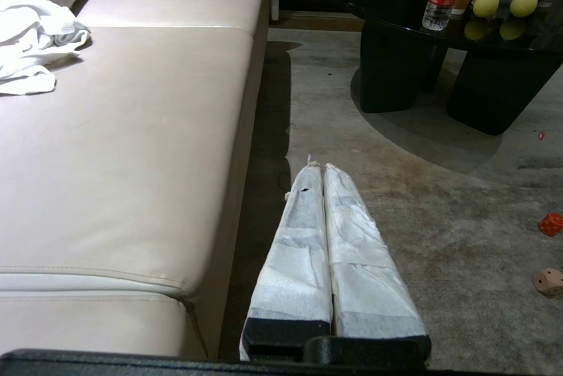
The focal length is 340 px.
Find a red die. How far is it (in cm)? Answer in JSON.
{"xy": [552, 224], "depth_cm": 95.5}
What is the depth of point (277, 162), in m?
1.165
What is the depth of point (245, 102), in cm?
71.5
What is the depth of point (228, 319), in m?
0.765
